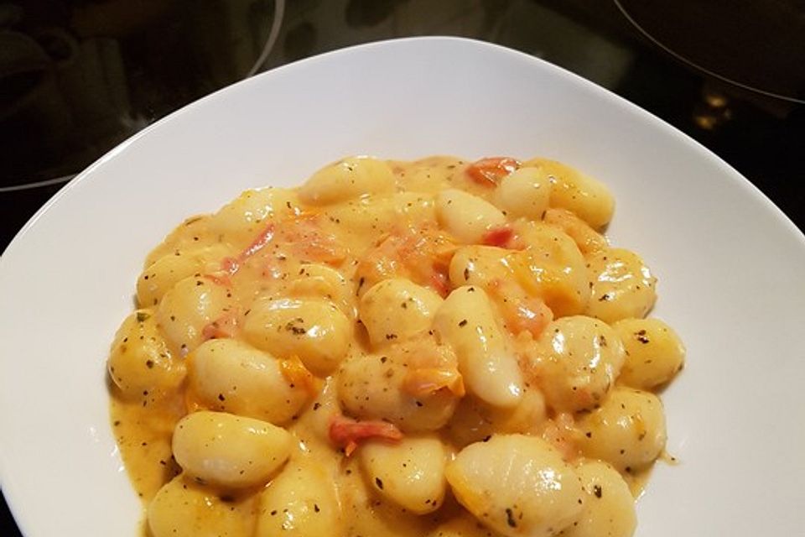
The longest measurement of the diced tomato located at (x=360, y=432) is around 1.9 cm.
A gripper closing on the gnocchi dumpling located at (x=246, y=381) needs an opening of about 1.8 cm.
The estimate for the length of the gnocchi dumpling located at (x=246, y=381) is 3.3 cm.
